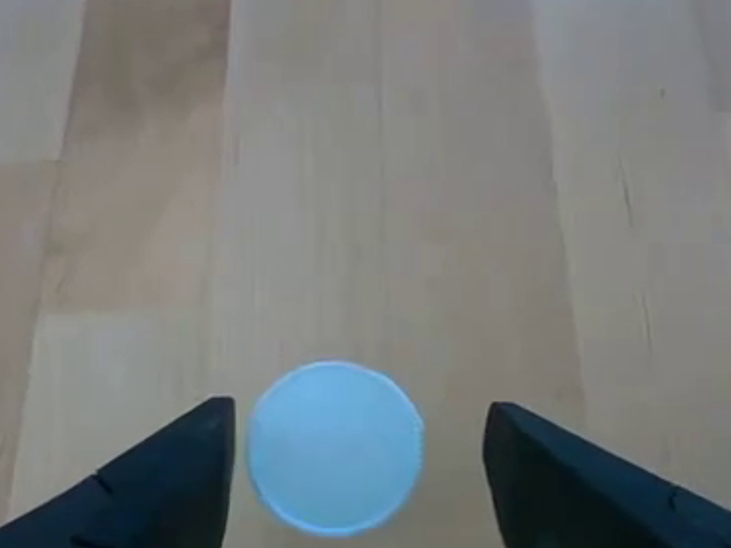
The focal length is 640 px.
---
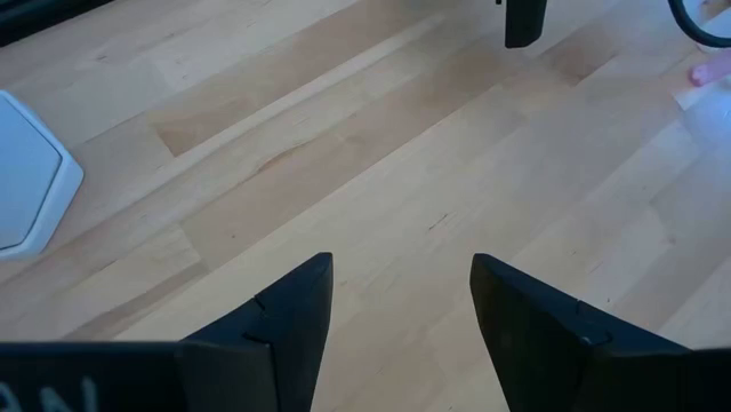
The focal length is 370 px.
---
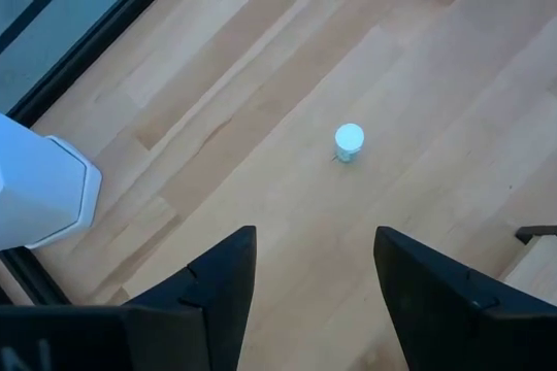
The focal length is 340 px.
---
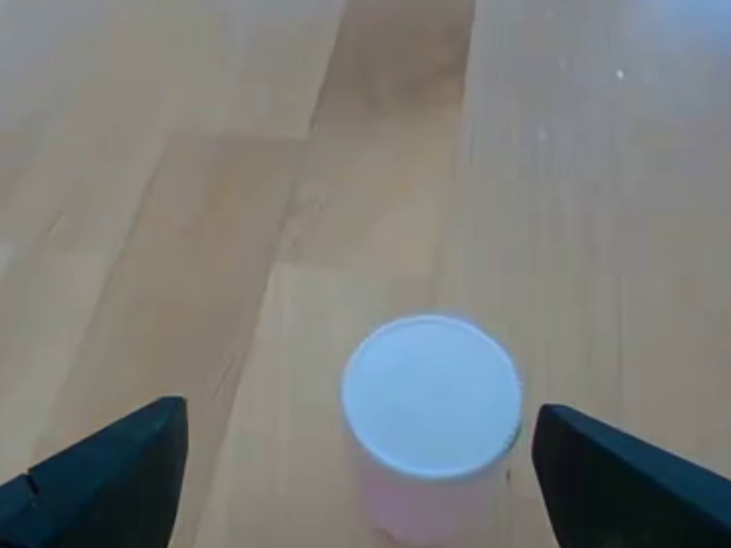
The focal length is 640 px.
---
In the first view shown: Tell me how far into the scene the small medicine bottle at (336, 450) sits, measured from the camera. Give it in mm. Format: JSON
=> {"answer_mm": 93}
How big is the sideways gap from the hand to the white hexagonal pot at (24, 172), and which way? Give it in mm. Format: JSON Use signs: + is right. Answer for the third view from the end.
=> {"right_mm": -240}
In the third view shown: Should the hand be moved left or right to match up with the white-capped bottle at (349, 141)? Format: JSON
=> {"answer": "right"}
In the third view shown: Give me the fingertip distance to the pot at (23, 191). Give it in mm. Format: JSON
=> {"answer_mm": 304}
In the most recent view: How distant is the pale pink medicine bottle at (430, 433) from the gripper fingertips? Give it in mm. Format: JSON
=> {"answer_mm": 17}
